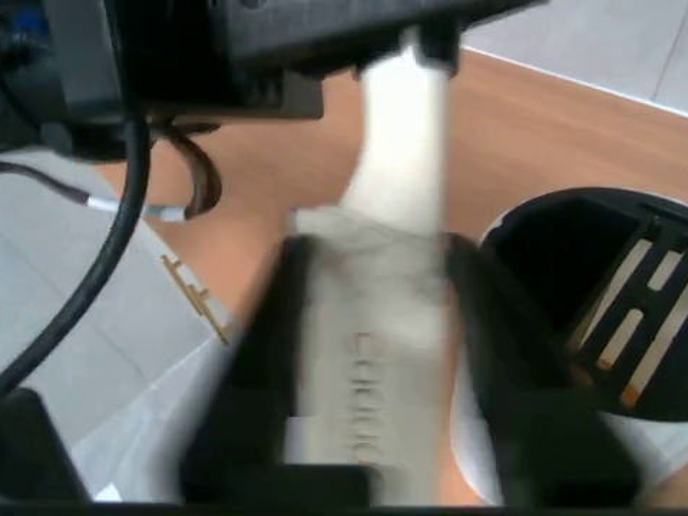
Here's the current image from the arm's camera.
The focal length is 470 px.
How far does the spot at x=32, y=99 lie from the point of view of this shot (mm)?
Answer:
171 millimetres.
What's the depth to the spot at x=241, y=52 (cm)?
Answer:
14 centimetres.
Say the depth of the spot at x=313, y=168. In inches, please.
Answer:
25 inches.
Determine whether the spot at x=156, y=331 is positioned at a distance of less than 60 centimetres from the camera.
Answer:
No.
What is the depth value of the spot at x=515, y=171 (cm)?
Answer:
57 centimetres.
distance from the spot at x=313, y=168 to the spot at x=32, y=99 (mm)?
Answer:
483 millimetres.
